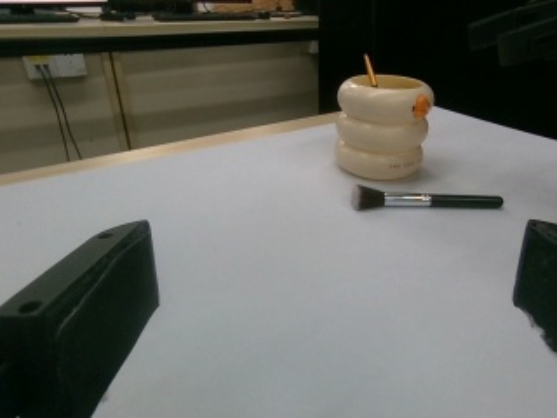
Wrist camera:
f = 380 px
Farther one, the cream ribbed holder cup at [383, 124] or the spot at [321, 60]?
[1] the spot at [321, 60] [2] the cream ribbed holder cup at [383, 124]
1
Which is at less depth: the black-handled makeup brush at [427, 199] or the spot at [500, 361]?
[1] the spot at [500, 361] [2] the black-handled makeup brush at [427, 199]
1
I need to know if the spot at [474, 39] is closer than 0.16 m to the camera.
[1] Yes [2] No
2
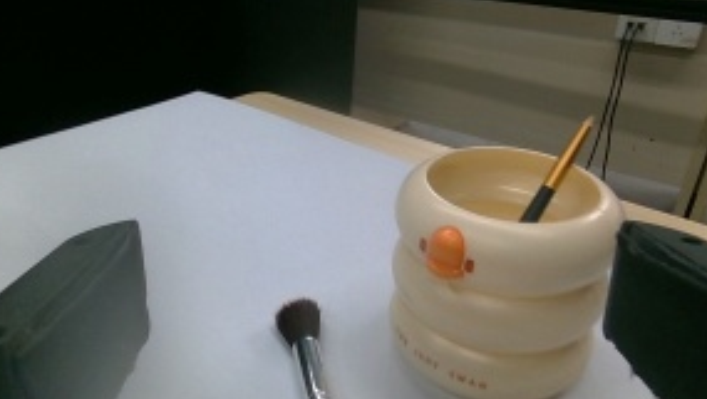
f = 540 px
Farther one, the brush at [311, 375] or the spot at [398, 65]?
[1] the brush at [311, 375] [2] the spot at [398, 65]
2
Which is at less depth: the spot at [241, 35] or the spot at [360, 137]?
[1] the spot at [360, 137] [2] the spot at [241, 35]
1
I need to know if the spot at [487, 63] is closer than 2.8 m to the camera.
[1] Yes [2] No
1
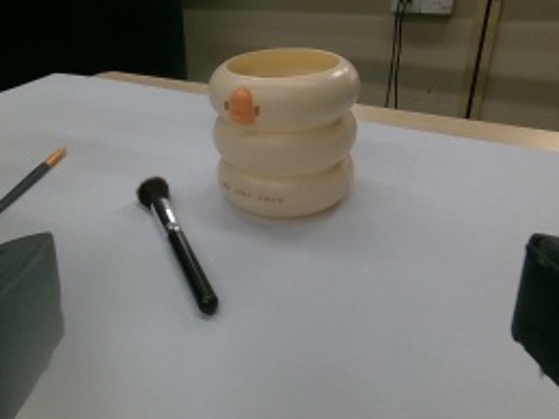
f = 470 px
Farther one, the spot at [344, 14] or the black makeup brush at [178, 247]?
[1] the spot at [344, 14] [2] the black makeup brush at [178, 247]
1
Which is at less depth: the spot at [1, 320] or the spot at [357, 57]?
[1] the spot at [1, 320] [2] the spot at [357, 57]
1
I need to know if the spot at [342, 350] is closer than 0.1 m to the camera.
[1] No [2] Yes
1
